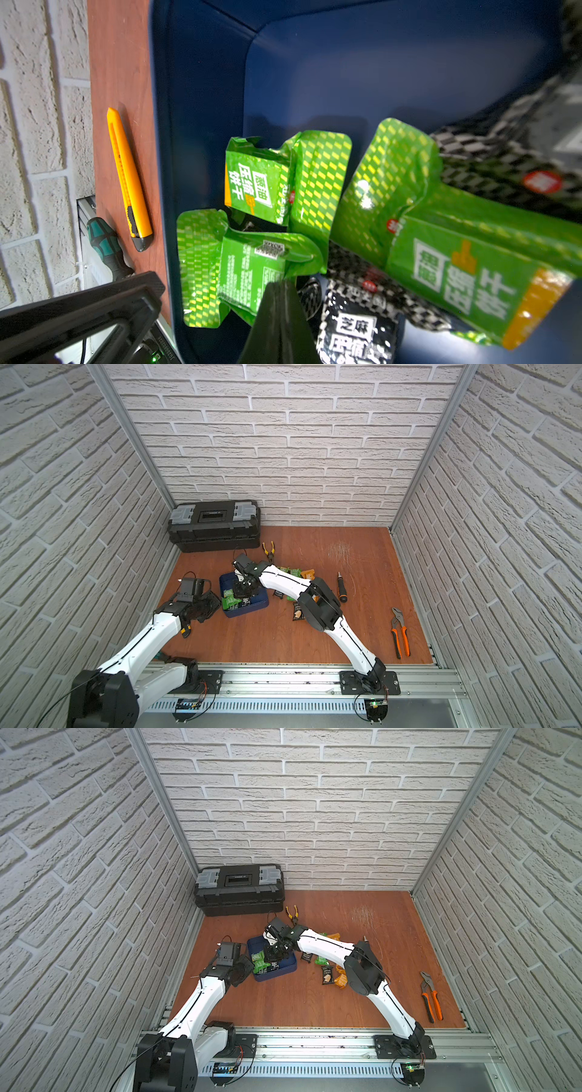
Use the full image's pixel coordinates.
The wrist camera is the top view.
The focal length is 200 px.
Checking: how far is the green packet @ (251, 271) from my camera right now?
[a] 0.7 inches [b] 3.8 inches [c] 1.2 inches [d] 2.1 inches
b
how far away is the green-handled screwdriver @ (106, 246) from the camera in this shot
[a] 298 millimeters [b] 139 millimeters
a
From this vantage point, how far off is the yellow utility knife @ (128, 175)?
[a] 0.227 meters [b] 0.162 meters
a
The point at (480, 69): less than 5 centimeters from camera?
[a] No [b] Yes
a
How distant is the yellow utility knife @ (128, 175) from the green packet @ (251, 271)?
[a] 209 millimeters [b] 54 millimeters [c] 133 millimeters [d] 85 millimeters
a
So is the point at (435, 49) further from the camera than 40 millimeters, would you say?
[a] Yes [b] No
a
